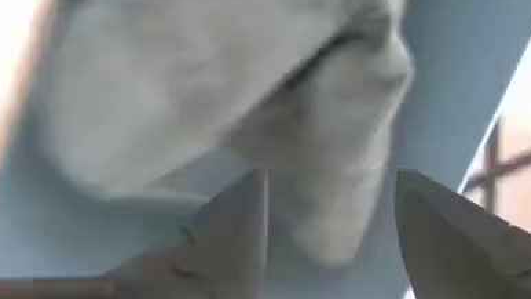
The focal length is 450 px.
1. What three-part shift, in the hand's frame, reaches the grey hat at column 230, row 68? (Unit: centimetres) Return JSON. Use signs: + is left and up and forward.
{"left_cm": 3.4, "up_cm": 1.3, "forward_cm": 6.5}
